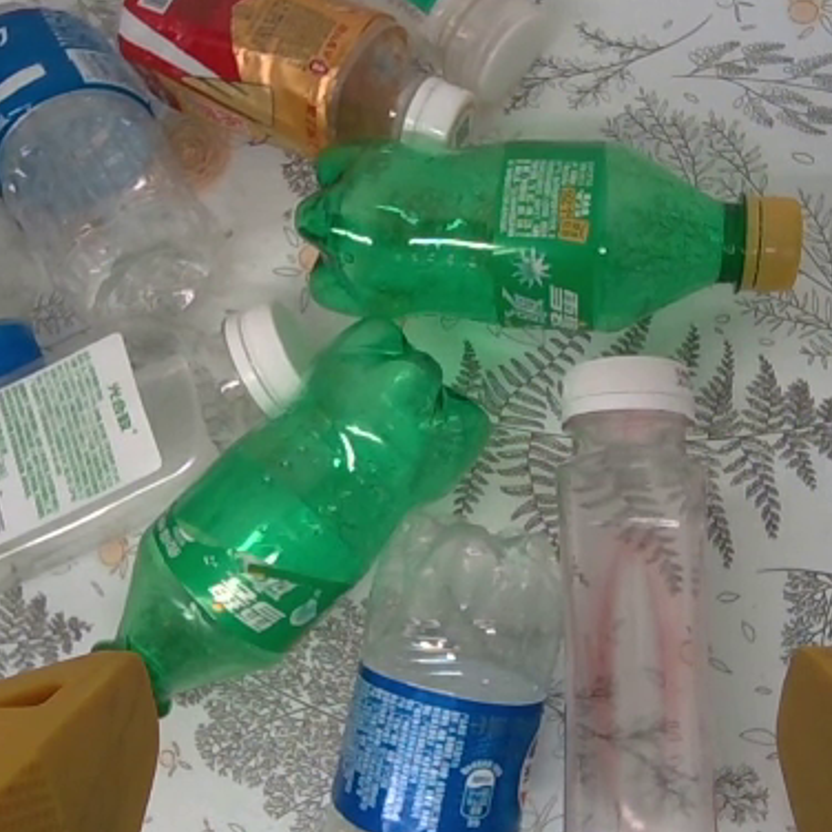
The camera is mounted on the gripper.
Query: If you measured the gold cap at [773, 217] with a tape, what would you get along its longest side? Reply in plain English.
Result: Physically, the gold cap at [773, 217] is about 2.8 cm in length.
Query: If you measured the green bottle at [507, 233] with a tape, what would you get along its longest side? Reply in plain English.
Result: Physically, the green bottle at [507, 233] is about 15.7 cm in length.
Query: How wide is the green bottle at [507, 233] where the fingers would close on it? Reply in plain English.
Result: The physical width of the green bottle at [507, 233] comes out to 5.7 cm.
Query: Hey, how wide's the gold cap at [773, 217]? Reply in plain English.
Result: The estimated width of the gold cap at [773, 217] is 1.7 cm.
Query: Could you estimate how far the white cap at [616, 383] is from the camera? Reply in plain English.
Result: The distance between the camera and the white cap at [616, 383] comes out to 25.6 cm.
